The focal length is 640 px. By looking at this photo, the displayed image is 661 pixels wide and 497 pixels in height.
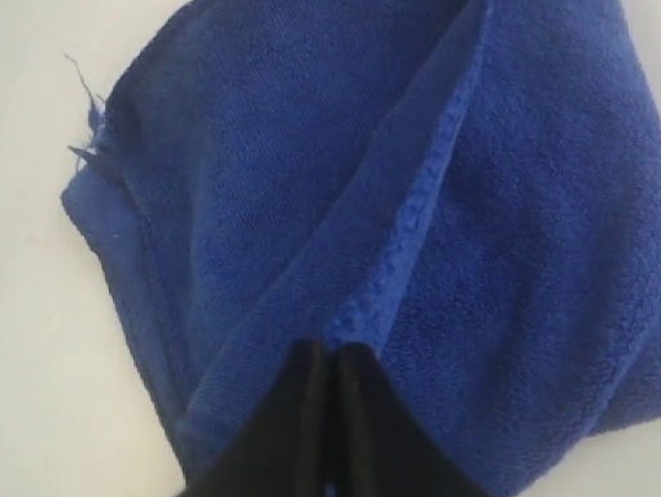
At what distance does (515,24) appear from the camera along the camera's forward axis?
0.564 feet

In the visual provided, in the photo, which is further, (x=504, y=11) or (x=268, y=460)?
(x=504, y=11)

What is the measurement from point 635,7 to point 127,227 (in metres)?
0.175

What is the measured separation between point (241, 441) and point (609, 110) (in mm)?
130

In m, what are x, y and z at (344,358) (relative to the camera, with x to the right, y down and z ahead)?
(0.002, 0.018, 0.107)

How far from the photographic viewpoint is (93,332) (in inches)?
9.21

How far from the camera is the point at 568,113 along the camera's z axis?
0.547ft

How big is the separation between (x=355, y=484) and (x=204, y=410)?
0.100 metres

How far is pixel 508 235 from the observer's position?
6.64 inches

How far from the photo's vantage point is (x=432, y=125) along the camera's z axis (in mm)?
170

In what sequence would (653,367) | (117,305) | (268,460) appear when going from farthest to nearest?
1. (117,305)
2. (653,367)
3. (268,460)

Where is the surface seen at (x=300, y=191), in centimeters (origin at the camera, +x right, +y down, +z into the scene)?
(-0.9, -1.6, 18.3)

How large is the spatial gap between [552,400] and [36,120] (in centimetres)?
21.3

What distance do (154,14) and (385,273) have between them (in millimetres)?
147

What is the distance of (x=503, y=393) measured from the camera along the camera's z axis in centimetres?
16.5

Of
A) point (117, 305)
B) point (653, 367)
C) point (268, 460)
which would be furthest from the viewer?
point (117, 305)

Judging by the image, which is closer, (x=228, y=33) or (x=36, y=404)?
(x=228, y=33)

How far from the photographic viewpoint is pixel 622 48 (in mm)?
167

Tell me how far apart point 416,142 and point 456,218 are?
24mm

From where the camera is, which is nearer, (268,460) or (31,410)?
(268,460)

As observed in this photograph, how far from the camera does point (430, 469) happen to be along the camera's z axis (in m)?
0.078

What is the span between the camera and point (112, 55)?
0.801ft

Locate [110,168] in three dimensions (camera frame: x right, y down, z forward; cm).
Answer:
(-7.6, -2.8, 22.1)
